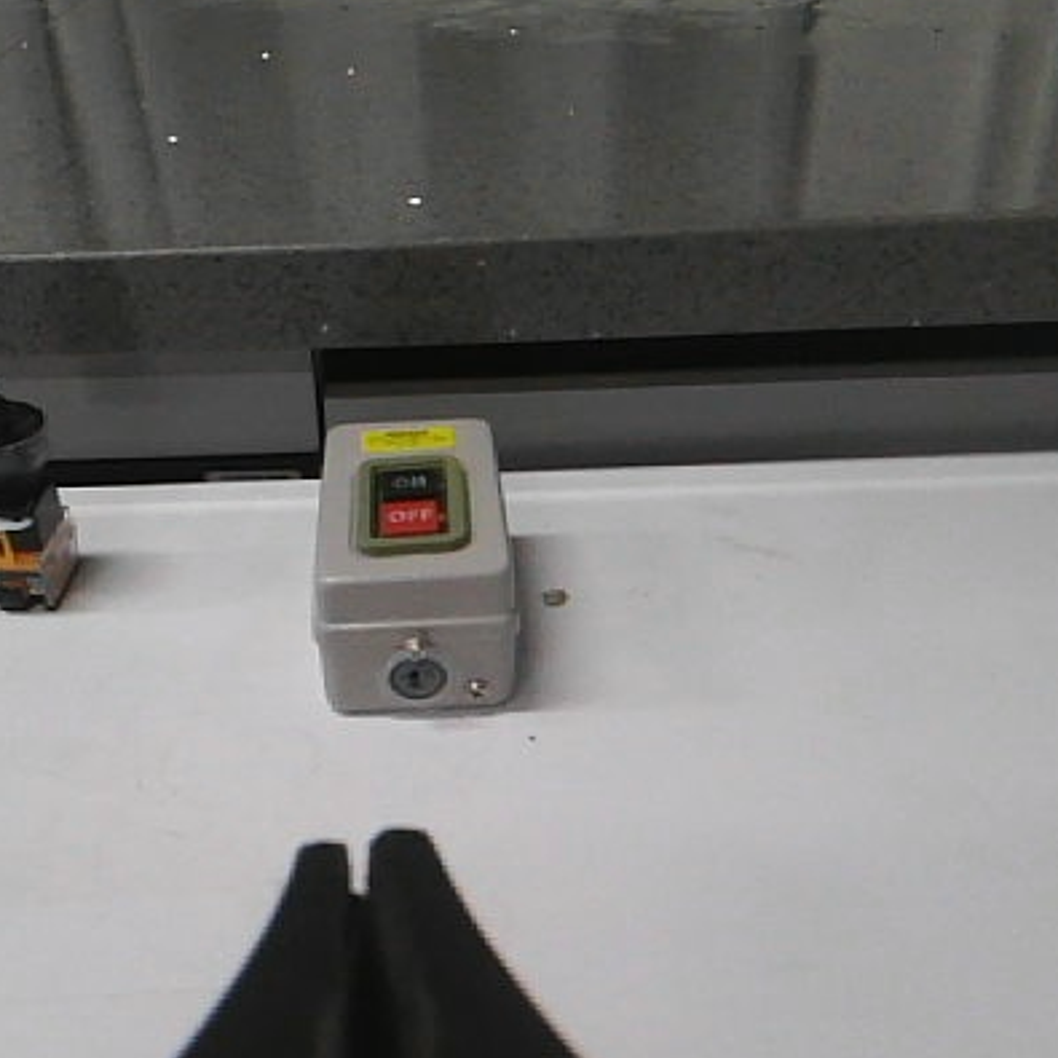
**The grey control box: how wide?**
~2.2in

